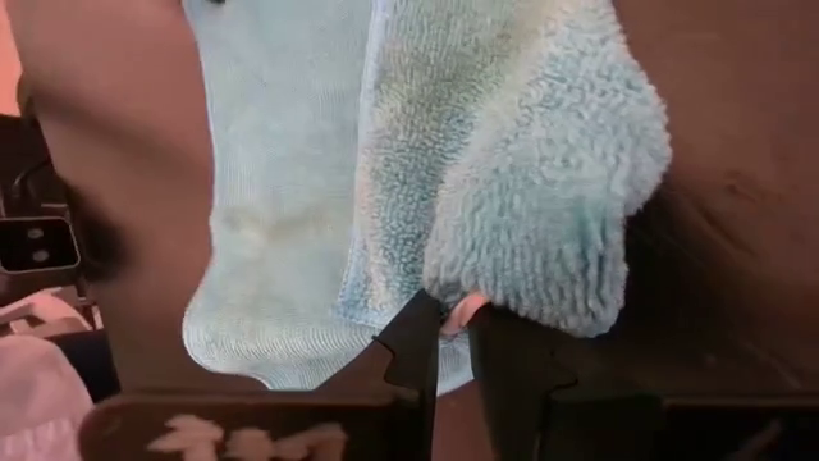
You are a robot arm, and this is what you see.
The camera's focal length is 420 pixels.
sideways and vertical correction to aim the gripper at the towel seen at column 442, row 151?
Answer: 0.1in to the left, then 1.4in up
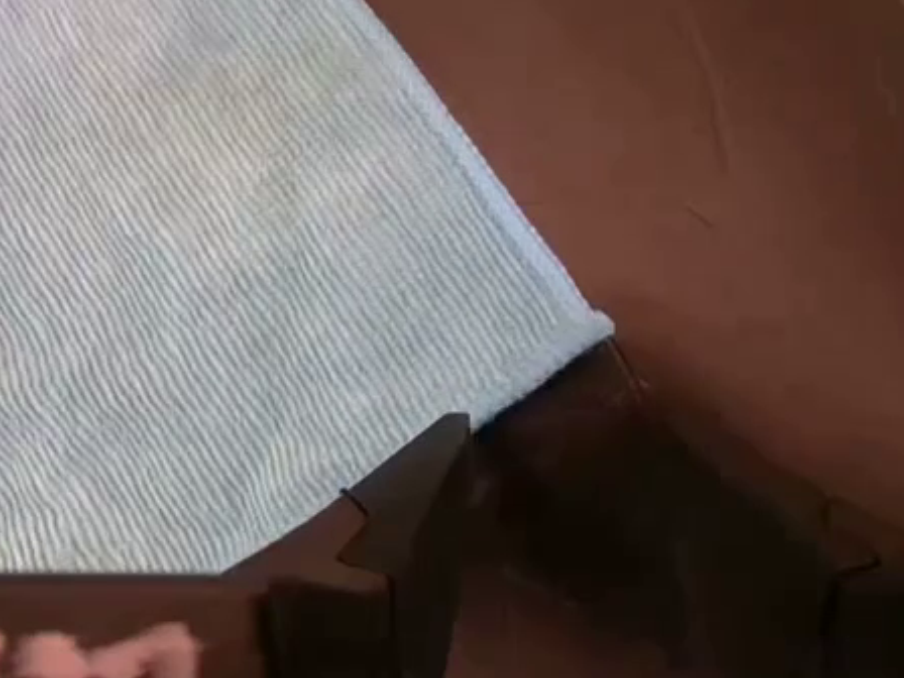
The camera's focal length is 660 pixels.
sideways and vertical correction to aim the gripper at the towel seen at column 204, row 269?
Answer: 2.7in to the left, then 0.8in up
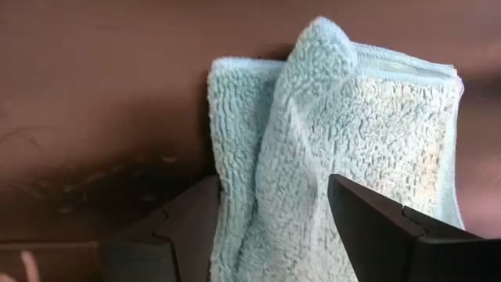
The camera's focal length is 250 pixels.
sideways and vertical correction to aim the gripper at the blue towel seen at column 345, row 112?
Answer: 1.4in to the right, then 1.1in up
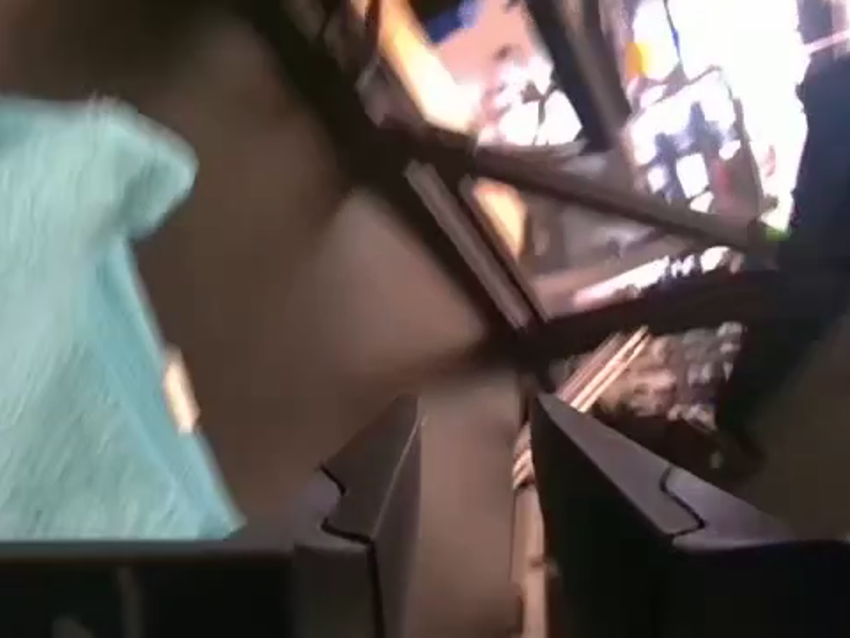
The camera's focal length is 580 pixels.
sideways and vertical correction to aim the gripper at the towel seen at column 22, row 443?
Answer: 4.5in to the left, then 0.9in down
